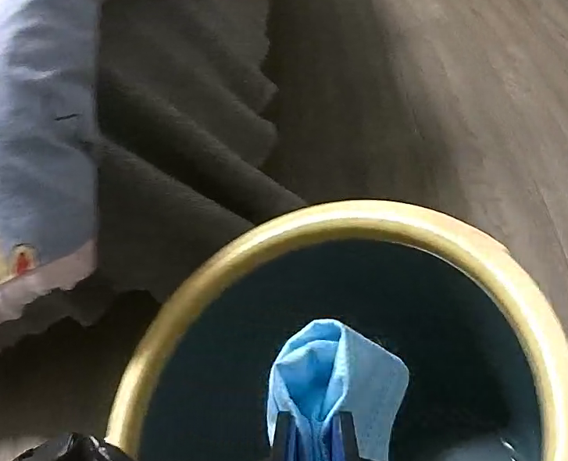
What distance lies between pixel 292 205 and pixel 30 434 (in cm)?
68.0

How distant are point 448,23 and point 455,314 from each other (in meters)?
0.697

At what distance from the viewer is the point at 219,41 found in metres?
0.555

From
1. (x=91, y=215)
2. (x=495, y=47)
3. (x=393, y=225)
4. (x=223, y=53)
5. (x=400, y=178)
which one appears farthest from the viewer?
(x=495, y=47)

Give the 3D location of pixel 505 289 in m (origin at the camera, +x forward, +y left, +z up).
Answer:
(0.191, -0.095, -0.023)

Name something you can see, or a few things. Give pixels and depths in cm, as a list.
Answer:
- folded light-blue disposable face mask (336,381): 11.5 cm

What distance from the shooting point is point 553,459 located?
0.139 metres

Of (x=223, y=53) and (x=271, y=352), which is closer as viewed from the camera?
(x=271, y=352)

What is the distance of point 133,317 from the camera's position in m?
0.746

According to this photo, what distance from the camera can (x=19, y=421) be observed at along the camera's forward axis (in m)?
0.794

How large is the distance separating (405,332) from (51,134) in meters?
0.264

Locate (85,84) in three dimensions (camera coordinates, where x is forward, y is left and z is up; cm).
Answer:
(27.9, 12.6, 9.7)

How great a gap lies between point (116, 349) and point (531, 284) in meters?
0.687

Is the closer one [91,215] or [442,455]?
[91,215]

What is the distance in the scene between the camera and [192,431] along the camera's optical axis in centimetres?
29.6

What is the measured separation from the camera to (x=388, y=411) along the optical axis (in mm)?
127

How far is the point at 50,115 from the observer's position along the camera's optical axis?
0.844ft

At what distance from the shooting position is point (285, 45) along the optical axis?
1025 millimetres
